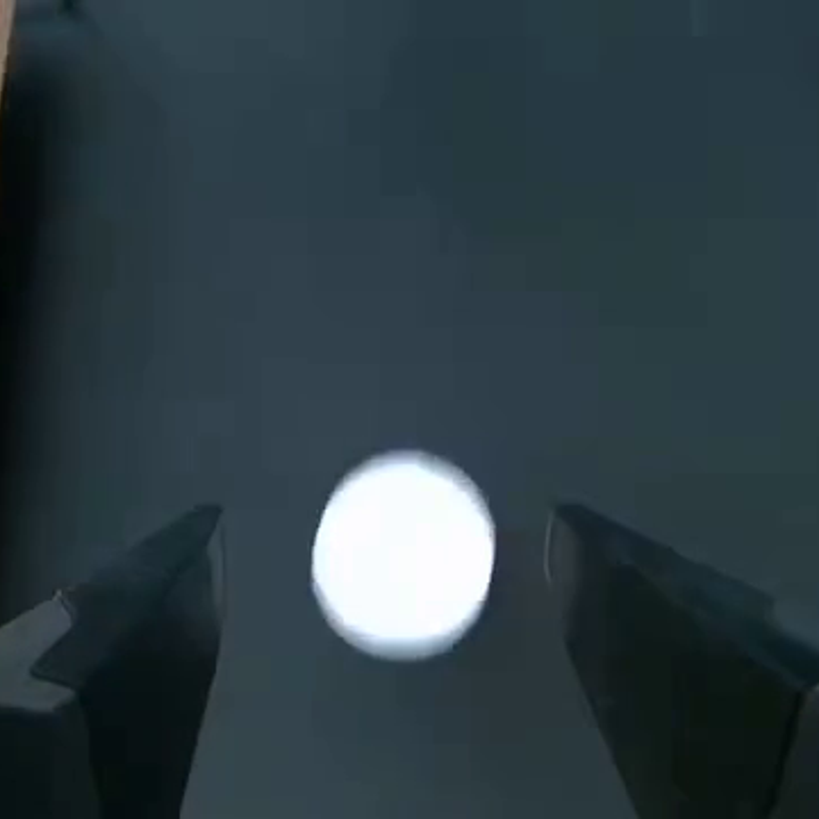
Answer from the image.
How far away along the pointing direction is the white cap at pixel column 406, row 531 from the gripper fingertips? 7.2 centimetres
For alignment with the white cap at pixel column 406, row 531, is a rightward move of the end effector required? yes
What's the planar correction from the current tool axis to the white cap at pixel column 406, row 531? 1.3 centimetres right, 3.7 centimetres down
